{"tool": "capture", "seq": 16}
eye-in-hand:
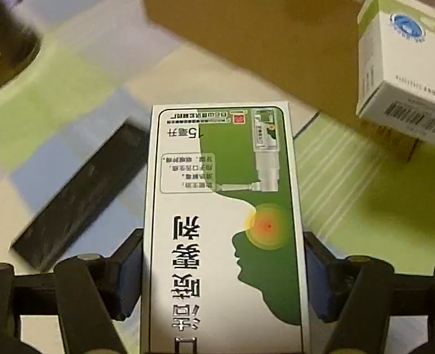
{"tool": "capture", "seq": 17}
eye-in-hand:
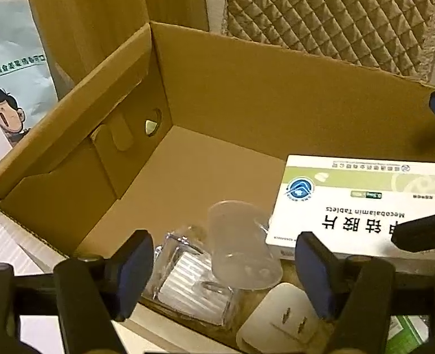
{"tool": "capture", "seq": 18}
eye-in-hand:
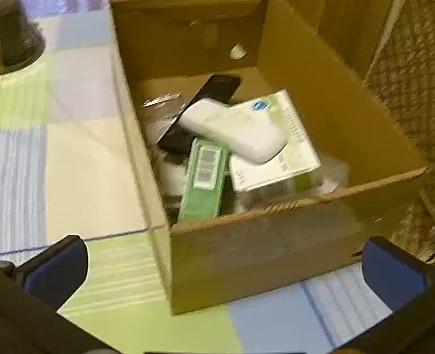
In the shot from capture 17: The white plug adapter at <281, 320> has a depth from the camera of 0.273 m.
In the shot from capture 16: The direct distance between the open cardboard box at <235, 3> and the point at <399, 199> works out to 0.212 m.
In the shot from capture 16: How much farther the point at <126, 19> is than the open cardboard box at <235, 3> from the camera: 0.142 m.
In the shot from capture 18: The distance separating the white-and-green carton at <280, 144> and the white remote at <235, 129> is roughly 0.043 m.
